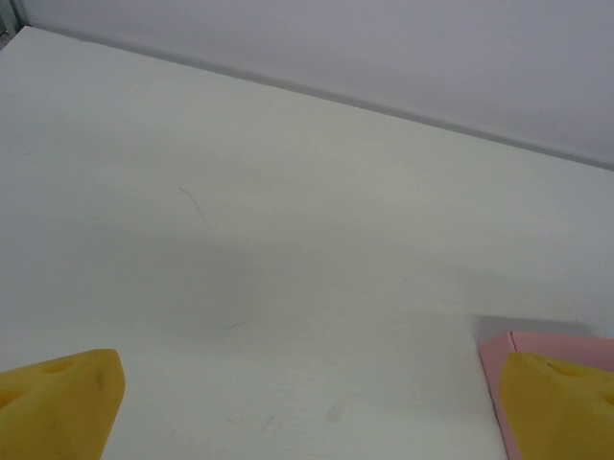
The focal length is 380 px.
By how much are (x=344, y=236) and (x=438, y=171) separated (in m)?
0.174

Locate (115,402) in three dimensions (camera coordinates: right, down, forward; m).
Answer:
(-0.047, 0.042, 0.092)

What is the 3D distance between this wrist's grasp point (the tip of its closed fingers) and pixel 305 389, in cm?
20.6

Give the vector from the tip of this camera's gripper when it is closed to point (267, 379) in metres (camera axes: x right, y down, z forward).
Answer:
(-0.029, 0.077, 0.185)

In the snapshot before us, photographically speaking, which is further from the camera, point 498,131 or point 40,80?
point 498,131

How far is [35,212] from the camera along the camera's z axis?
30.8 cm

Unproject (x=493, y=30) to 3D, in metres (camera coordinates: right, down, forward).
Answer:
(0.223, -0.235, 0.438)

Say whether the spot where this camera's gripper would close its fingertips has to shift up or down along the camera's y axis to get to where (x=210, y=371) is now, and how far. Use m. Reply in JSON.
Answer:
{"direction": "down", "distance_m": 0.068}

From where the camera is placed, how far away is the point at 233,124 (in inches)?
16.64

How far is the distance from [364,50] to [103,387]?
0.475 metres

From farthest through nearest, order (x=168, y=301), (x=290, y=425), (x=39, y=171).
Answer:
(x=39, y=171), (x=168, y=301), (x=290, y=425)

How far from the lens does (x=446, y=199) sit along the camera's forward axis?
17.20 inches

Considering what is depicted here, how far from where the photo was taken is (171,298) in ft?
0.968

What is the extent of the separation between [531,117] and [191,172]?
18.88 inches

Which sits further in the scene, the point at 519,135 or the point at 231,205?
the point at 519,135

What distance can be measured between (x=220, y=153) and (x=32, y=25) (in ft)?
0.972

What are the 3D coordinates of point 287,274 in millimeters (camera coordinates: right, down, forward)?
(-15, 39, 332)

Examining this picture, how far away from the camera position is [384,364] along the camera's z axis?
0.307 m

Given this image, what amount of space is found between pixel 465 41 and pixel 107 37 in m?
0.439

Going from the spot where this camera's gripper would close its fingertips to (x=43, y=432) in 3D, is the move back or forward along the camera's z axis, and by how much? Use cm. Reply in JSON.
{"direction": "back", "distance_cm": 2.4}

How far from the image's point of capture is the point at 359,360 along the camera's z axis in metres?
0.303

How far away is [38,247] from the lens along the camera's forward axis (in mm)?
292

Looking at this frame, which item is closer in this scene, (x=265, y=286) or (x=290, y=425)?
(x=290, y=425)

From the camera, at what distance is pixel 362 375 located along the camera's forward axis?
297mm

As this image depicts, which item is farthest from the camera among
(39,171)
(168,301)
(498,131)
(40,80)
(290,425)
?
(498,131)

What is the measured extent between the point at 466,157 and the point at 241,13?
0.332 metres

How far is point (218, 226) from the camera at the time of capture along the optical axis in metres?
0.343
